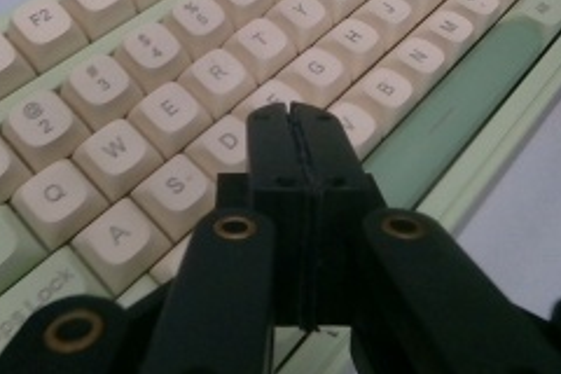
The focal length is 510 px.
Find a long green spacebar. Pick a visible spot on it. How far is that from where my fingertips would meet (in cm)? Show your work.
Where the fingertips would meet: at (277, 151), depth: about 11.4 cm
Long green spacebar: at (414, 155), depth: about 14.2 cm
Ahead = object depth - fingertip depth = 14.2 - 11.4 = 2.8 cm
Right of the fingertips: about 4.1 cm
Down from the fingertips: about 0.3 cm
Distance = sqrt(ahead^2 + right^2 + down^2) = sqrt(2.8^2 + 4.1^2 + 0.3^2) = 5.0 cm
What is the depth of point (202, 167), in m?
0.135
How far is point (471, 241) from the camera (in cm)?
15.8
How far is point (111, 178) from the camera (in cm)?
13.0
